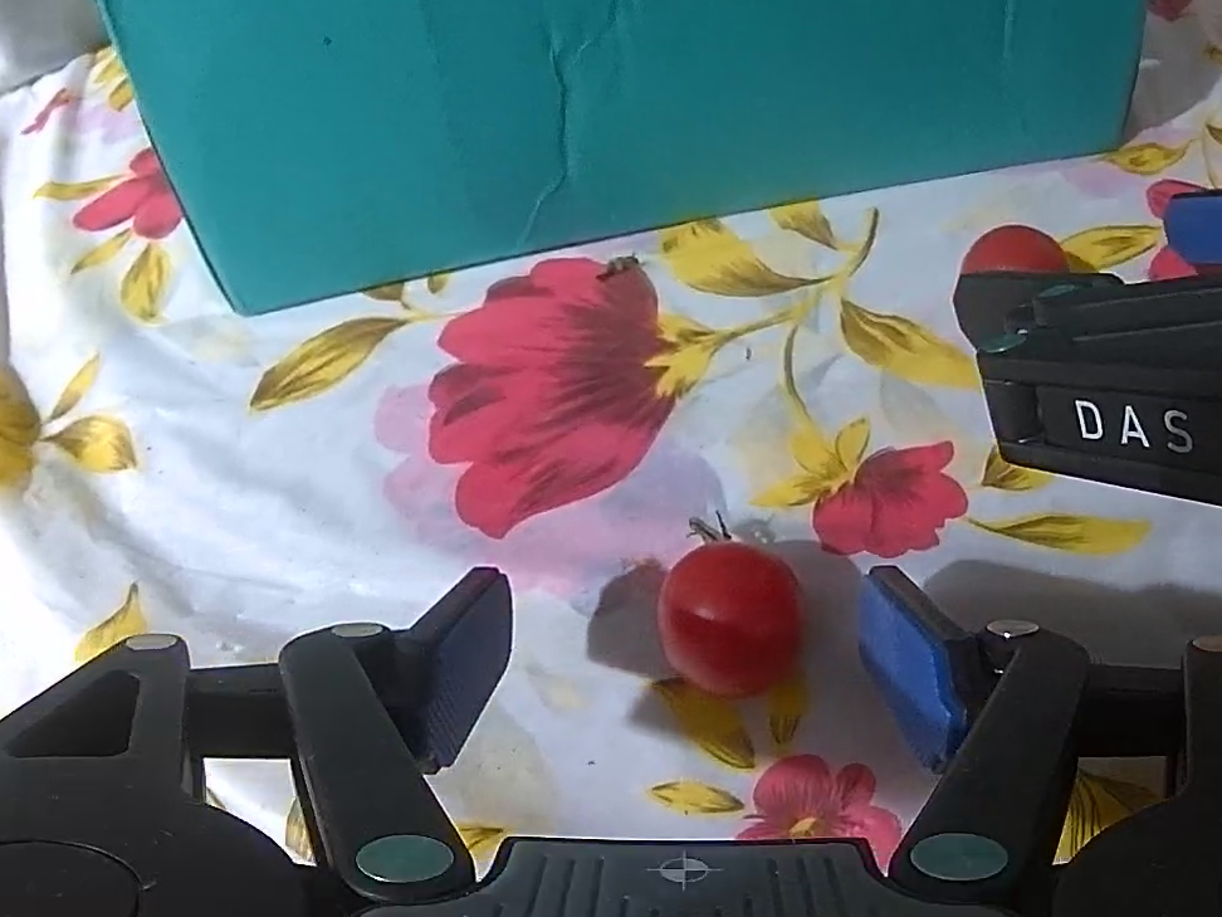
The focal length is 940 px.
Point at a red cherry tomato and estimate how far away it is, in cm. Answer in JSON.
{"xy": [731, 637], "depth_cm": 15.8}
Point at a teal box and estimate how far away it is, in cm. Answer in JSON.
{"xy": [654, 58], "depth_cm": 22.1}
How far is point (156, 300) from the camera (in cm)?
26.1
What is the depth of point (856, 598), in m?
0.18
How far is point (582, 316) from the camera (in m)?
0.24
